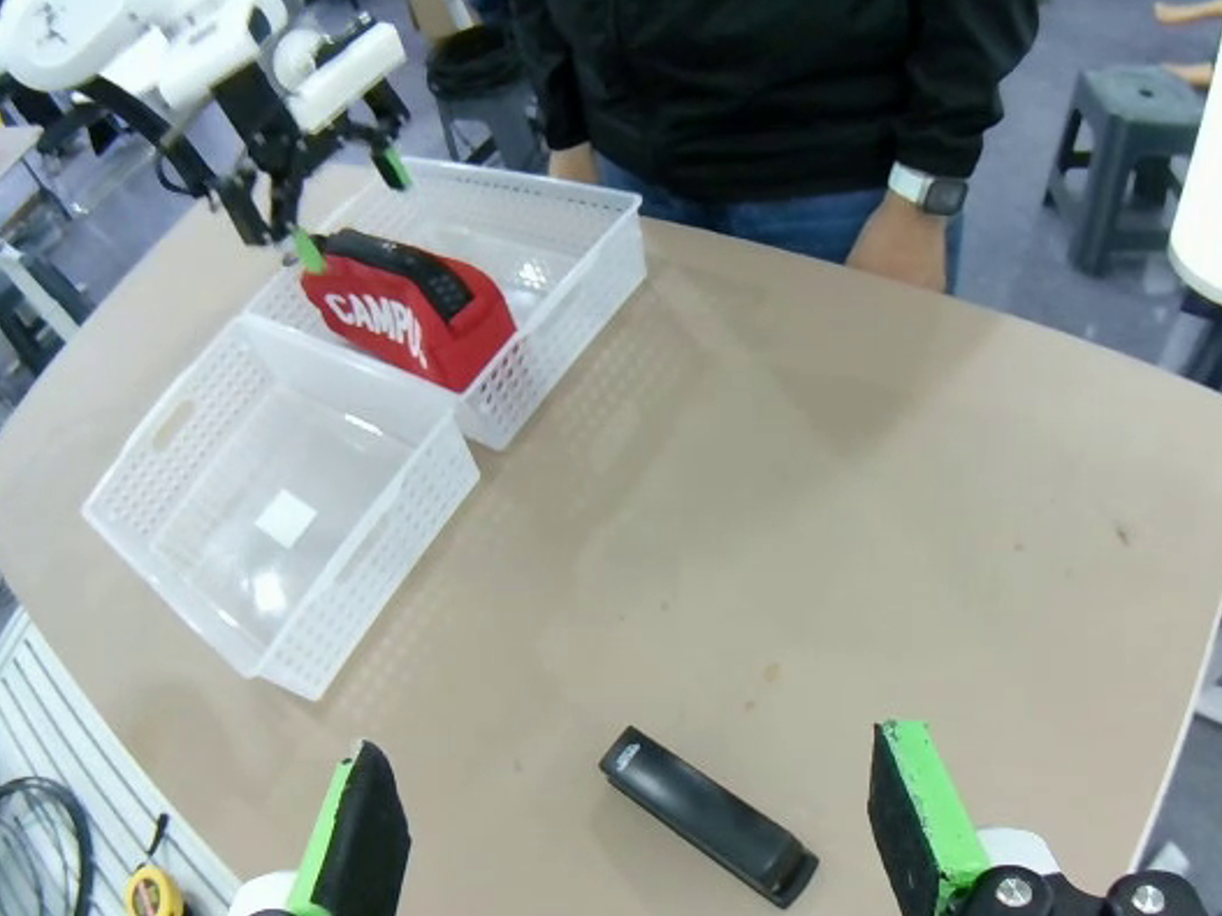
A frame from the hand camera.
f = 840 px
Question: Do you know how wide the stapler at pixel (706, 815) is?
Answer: About 33 millimeters

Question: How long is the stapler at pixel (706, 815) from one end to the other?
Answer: About 119 millimeters

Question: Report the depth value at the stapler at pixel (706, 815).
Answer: About 390 millimeters

